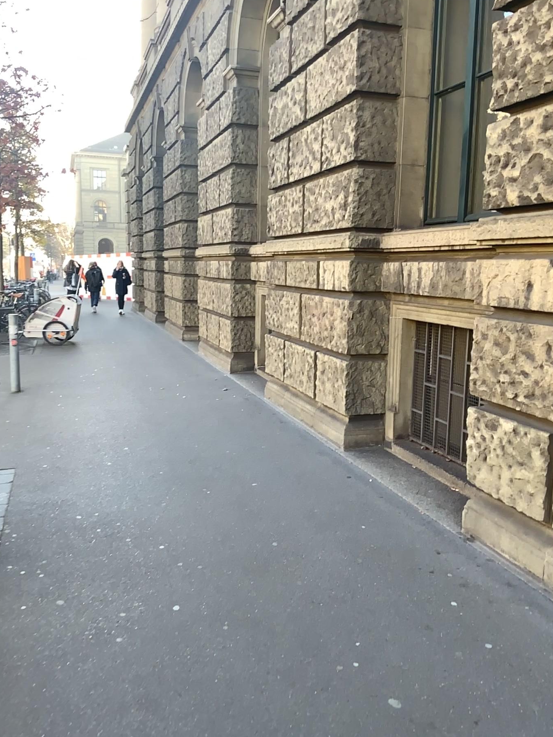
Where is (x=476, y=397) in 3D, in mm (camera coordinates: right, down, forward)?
(1125, 164, 3669)

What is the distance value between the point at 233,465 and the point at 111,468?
905 millimetres

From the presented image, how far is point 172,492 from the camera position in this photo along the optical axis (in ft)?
14.2

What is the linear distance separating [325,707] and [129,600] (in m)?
1.08

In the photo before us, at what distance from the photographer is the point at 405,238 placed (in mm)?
4768

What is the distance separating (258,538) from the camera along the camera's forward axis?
143 inches

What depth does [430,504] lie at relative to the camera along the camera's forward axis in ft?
13.8

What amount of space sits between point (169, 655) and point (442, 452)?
2.90 meters

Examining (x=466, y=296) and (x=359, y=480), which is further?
(x=359, y=480)

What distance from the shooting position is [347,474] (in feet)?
16.0

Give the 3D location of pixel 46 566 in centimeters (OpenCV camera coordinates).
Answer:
(-115, 99, 327)

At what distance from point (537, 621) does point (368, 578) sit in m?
0.77

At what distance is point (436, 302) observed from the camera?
4512 mm

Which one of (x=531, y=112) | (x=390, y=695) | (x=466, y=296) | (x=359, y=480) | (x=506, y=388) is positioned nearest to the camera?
(x=390, y=695)

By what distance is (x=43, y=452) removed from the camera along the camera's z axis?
5.00 metres

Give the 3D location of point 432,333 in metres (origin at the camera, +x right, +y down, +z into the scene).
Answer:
(1.17, -0.26, 4.84)

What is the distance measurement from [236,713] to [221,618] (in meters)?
0.60

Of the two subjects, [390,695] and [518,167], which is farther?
[518,167]

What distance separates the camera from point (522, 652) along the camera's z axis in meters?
2.60

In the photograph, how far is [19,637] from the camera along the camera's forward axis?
2.65m

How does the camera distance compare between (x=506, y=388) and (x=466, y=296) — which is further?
(x=466, y=296)

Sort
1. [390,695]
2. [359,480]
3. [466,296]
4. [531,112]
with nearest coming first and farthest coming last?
[390,695]
[531,112]
[466,296]
[359,480]

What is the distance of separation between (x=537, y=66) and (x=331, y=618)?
8.84 ft
